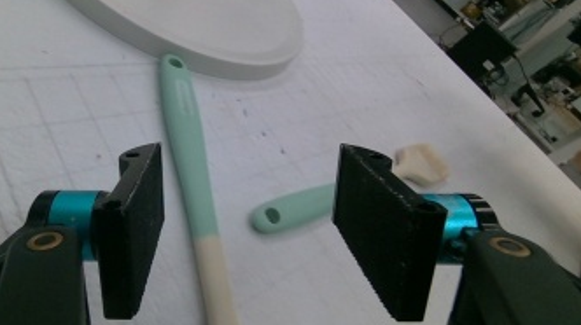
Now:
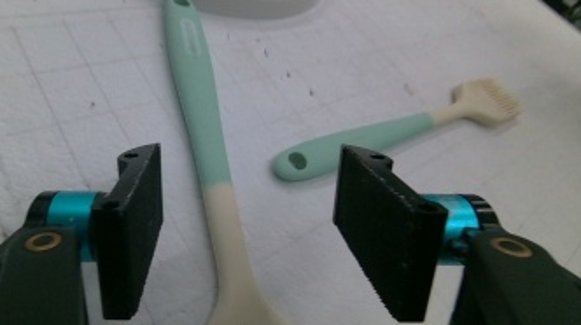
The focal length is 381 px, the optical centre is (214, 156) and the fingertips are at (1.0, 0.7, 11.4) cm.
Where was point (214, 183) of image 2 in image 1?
[203, 233]
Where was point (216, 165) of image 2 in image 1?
[204, 216]
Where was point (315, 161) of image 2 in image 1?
[287, 215]
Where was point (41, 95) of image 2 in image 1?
[52, 145]
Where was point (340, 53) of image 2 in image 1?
[306, 115]
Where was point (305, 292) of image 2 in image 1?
out of view
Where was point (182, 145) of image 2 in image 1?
[176, 197]
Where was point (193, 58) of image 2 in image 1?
[186, 117]
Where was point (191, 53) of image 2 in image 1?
[185, 112]
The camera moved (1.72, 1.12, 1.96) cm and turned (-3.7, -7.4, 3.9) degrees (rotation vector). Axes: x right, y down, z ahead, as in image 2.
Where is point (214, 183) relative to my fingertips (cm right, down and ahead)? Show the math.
In image 1: (203, 233)
Lens distortion: small
Corrected for the turn = (203, 233) rotated by (3.7, 7.4, -3.9) degrees = (257, 207)
Parallax in x = 257 - 214 = 43 px
Pixels from centre = 257 - 214 = 43 px
Depth = (focal length * move right - pixels from centre * move ahead) / parallax = (381 * 1.72 - 43 * 1.96) / 43 = (655.32 - 84.28) / 43 = 571.04 / 43 = 13.3 cm
Right of the camera = (x - centre x) * depth / focal length = (214 - 214) * 13.3 / 381 = 0.0 cm
Down from the camera = (y - centre y) * depth / focal length = (183 - 156) * 13.3 / 381 = 0.9 cm
Offset = (right, down, depth) - fingertips = (0.0, 0.9, 13.3) - (1.0, 0.7, 11.4) = (-1.0, 0.2, 1.9) cm
Between the fingers? no
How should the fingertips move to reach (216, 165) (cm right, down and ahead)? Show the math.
In image 1: (204, 216)
Lens distortion: small
Corrected for the turn = (204, 216) rotated by (3.7, 7.4, -3.9) degrees = (256, 190)
Parallax in x = 256 - 216 = 40 px
Pixels from centre = 256 - 214 = 42 px
Depth = (focal length * move right - pixels from centre * move ahead) / parallax = (381 * 1.72 - 42 * 1.96) / 40 = (655.32 - 82.32) / 40 = 573 / 40 = 14.3 cm
Right of the camera = (x - centre x) * depth / focal length = (216 - 214) * 14.3 / 381 = 0.1 cm
Down from the camera = (y - centre y) * depth / focal length = (165 - 156) * 14.3 / 381 = 0.3 cm
Offset = (right, down, depth) - fingertips = (0.1, 0.3, 14.3) - (1.0, 0.7, 11.4) = (-0.9, -0.4, 2.9) cm
Between the fingers? no
